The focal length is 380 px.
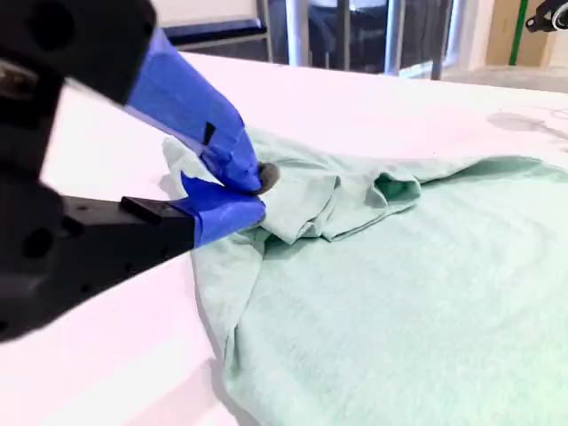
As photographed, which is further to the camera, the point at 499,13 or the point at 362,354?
the point at 499,13

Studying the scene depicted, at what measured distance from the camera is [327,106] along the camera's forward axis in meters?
0.36

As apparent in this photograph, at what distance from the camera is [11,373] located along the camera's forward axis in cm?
11.2

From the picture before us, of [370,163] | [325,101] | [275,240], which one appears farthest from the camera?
[325,101]

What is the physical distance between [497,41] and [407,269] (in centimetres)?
335.5

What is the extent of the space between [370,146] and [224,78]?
0.32 m

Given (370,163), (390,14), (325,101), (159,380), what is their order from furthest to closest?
1. (390,14)
2. (325,101)
3. (370,163)
4. (159,380)

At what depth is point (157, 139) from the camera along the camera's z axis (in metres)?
0.29

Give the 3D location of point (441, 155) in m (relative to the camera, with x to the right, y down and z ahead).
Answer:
(0.087, -0.035, 0.243)

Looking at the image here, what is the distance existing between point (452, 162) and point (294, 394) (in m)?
0.15

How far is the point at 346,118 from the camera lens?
1.061 feet

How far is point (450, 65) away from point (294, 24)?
1.43 meters

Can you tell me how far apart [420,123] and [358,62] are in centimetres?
251.3

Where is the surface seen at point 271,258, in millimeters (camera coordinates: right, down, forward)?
(-13, 23, 150)

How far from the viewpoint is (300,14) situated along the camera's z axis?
2.23 metres

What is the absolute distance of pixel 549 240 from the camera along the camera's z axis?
6.10 inches

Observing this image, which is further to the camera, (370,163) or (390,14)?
(390,14)

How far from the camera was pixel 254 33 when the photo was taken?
1.57 metres

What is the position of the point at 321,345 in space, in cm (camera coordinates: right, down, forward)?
(0.5, 4.5, 11.2)

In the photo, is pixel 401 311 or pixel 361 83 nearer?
pixel 401 311

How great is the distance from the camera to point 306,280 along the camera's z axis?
138mm

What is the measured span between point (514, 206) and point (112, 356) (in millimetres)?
172

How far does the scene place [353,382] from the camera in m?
0.10
